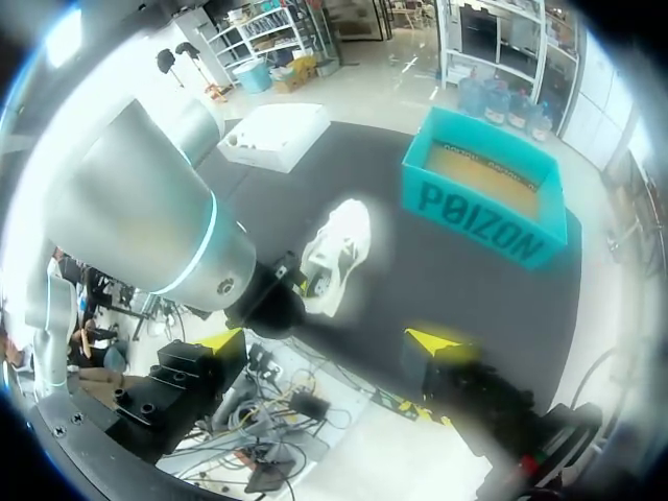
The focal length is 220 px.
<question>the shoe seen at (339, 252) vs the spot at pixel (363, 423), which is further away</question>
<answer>The spot at pixel (363, 423), I'd say.</answer>
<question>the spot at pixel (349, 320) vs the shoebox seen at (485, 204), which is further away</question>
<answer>The spot at pixel (349, 320), I'd say.</answer>
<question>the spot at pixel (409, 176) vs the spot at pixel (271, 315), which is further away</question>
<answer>The spot at pixel (409, 176), I'd say.</answer>
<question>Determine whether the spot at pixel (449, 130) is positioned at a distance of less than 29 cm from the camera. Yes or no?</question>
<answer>no</answer>
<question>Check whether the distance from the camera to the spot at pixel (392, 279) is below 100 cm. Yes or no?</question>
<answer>yes</answer>
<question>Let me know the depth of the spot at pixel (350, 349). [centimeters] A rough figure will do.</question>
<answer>Approximately 44 cm.</answer>
